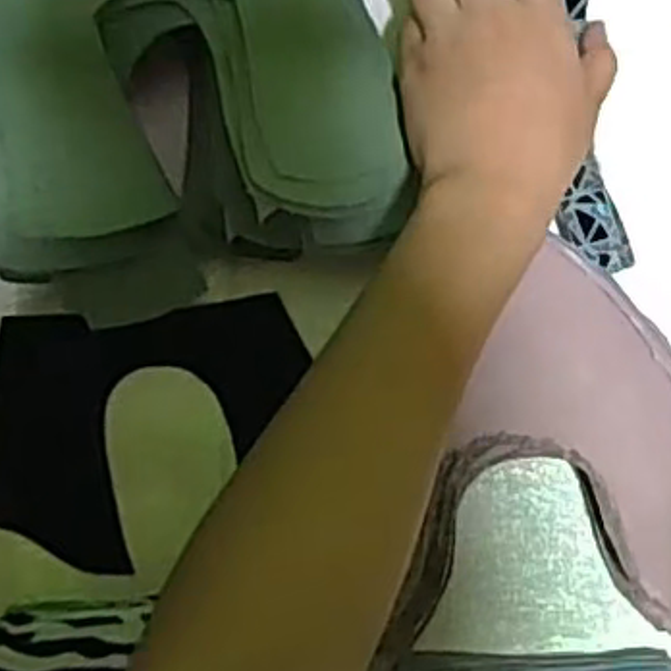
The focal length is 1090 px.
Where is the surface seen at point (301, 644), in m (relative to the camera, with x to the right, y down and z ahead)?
(-0.009, 0.092, 0.330)

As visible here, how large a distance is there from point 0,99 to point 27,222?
0.05 metres

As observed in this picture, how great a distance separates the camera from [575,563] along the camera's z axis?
0.48 meters

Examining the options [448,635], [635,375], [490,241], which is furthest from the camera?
[448,635]

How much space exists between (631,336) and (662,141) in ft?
0.31

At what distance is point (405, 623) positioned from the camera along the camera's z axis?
1.549 ft

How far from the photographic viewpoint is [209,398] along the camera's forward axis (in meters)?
0.50

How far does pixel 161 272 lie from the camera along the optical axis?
1.556ft

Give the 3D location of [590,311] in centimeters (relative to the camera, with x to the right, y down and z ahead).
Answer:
(10.6, -1.0, 44.2)

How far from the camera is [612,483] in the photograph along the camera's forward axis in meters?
0.44

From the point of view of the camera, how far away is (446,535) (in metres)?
0.47

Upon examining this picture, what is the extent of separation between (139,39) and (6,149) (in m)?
0.07

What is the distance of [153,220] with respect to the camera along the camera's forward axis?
469 millimetres

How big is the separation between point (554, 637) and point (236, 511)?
0.21m

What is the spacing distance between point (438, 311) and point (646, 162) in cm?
15.4

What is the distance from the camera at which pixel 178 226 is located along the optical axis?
476mm

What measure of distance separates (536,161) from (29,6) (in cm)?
20.8

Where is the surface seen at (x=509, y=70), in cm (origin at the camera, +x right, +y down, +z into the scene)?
(6.7, -10.1, 41.1)

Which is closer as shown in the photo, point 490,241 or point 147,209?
point 490,241

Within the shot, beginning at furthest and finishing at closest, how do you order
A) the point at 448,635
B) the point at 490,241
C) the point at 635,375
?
1. the point at 448,635
2. the point at 635,375
3. the point at 490,241

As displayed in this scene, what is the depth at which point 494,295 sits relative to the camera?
38.6 centimetres

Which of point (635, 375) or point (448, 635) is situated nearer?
point (635, 375)
